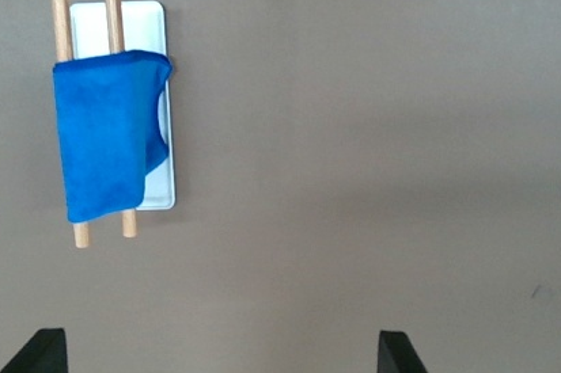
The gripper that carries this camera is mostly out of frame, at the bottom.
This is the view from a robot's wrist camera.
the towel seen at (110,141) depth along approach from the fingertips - 35 centimeters.
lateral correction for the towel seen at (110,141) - Left.
